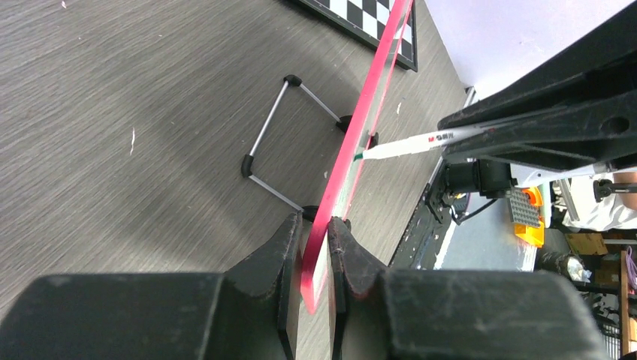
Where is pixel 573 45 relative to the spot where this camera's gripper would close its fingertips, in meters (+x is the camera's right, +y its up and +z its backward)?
(0.126, 0.084, -0.006)

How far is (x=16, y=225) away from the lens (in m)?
0.238

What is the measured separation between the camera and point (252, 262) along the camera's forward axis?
8.9 cm

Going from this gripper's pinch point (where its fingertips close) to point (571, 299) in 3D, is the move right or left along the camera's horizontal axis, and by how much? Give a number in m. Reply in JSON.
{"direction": "right", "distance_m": 0.028}

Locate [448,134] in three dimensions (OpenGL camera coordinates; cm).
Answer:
(7.7, 2.8, -19.3)

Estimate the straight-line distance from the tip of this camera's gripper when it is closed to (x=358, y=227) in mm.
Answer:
349

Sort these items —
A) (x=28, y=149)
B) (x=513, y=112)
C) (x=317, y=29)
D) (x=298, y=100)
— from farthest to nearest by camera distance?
(x=317, y=29), (x=298, y=100), (x=28, y=149), (x=513, y=112)

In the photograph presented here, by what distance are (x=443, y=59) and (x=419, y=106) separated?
0.607ft

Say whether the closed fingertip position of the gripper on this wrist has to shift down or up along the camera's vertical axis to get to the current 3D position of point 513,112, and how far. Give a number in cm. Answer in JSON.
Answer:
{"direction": "up", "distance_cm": 5.7}

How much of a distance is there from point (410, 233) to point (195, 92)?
0.420 meters

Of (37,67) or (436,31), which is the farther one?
(436,31)

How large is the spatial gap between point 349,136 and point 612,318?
12.581 ft

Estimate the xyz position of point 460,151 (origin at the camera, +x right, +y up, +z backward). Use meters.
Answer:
(0.084, 0.018, -0.192)

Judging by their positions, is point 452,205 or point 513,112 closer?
point 513,112

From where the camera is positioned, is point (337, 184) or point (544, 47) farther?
point (544, 47)

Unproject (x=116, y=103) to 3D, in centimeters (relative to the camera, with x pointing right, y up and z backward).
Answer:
(-18.2, 7.1, -29.0)

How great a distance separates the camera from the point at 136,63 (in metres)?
0.304

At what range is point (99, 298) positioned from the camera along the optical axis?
32 mm

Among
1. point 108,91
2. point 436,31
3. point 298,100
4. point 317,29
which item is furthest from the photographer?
point 436,31

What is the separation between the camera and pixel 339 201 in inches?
6.26

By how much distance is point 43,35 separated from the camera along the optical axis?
0.260 m

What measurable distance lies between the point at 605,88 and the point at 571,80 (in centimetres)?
2.2

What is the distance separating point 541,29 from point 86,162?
836mm

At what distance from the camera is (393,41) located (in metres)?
0.193

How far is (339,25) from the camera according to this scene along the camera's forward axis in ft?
1.616

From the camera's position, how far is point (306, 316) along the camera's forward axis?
0.406m

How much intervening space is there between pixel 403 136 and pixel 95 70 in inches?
18.61
